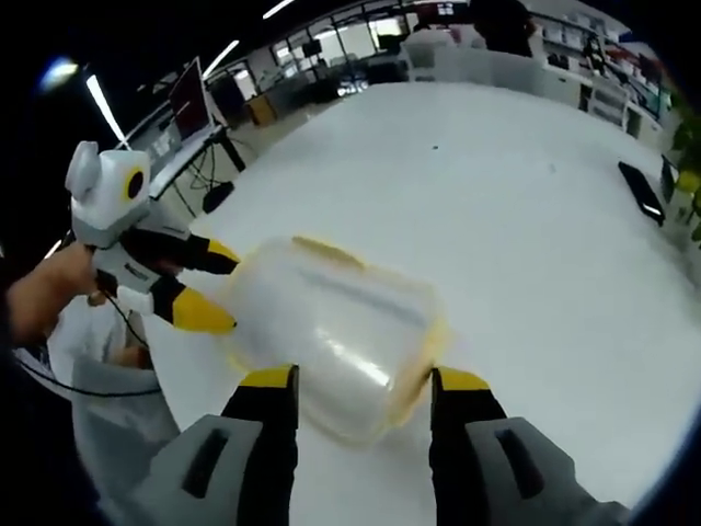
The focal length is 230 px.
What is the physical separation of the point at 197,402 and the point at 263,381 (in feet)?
0.774

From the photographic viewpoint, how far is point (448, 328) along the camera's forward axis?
0.183 m

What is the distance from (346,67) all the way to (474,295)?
17.187 ft

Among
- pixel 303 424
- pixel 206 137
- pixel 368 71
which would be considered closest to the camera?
pixel 303 424

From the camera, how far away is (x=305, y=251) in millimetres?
281

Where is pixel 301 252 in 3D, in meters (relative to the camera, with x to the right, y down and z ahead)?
(-0.072, -0.018, 0.282)

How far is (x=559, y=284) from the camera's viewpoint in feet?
0.544

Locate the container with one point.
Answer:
(340, 329)

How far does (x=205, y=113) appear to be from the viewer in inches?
16.54

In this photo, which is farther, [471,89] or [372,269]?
[471,89]

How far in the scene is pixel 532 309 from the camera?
0.165m

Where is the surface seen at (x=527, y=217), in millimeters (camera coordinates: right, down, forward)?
(198, -58, 219)

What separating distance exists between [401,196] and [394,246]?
0.084 meters

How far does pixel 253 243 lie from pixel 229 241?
0.232 feet

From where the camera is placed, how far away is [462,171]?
0.960ft

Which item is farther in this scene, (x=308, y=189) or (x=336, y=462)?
(x=308, y=189)

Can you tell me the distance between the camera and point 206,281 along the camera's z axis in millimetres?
319

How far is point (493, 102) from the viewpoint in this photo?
1.454ft
